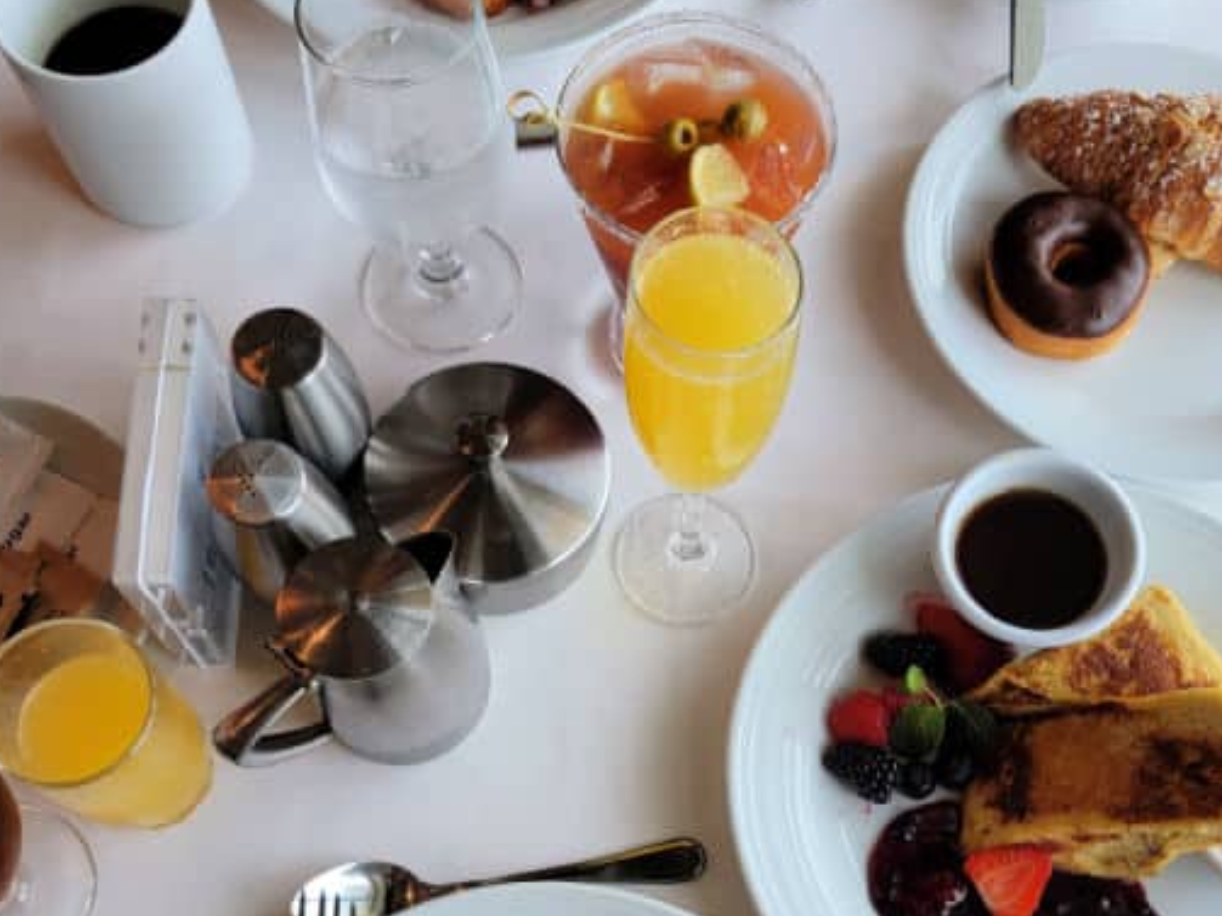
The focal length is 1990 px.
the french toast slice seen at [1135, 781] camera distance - 68 centimeters.
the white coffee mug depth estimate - 72 centimeters.
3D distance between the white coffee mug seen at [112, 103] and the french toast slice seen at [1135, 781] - 43 centimeters.
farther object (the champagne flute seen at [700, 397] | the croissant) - The croissant.
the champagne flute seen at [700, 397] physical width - 5 centimeters.
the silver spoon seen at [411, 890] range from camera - 69 centimeters.
